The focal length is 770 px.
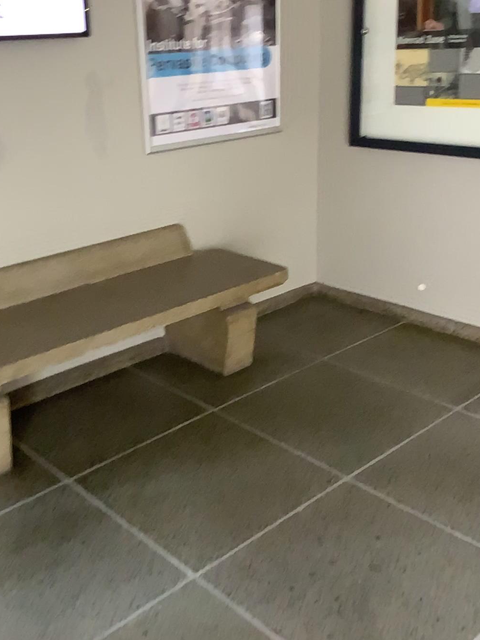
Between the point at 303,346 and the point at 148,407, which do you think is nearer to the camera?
the point at 148,407

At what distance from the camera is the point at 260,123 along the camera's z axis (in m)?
3.81

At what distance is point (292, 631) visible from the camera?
2.04m

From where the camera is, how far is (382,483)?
2644 mm

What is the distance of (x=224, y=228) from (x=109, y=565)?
1996 millimetres

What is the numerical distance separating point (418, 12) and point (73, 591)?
2832mm

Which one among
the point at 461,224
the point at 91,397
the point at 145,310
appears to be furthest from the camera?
the point at 461,224

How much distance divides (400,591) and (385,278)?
2.15 metres

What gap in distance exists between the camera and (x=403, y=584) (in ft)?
7.21

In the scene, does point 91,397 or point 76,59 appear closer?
point 76,59

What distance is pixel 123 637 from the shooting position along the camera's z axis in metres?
2.03

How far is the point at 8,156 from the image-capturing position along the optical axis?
293 centimetres

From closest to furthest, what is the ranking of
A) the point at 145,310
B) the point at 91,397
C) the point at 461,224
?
the point at 145,310, the point at 91,397, the point at 461,224

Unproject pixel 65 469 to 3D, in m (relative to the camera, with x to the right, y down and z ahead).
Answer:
(-0.62, 0.53, 2.74)

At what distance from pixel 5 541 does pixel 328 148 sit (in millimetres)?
2654

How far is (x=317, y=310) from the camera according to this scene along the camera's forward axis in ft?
13.6

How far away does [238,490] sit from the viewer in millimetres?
2622

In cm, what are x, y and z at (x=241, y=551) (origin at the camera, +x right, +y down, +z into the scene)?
(0, 68, 234)

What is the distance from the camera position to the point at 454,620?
207 centimetres

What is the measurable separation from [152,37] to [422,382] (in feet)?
6.19

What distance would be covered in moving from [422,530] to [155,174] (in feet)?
6.29

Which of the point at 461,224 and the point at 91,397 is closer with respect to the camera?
the point at 91,397

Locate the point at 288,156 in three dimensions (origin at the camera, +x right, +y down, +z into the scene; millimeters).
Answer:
(259, -863, 4008)
